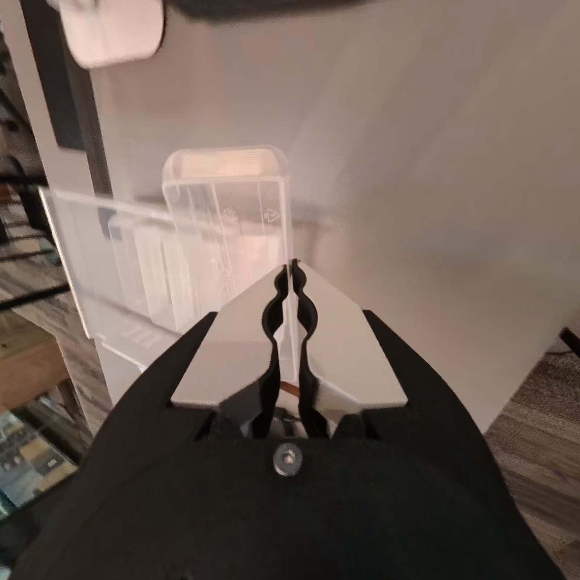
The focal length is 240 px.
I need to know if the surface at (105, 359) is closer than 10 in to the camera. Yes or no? no
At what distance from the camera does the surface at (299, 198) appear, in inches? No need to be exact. 10
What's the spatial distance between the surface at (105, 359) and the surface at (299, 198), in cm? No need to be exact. 65
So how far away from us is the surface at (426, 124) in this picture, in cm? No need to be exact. 20
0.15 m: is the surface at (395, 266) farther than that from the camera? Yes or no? yes
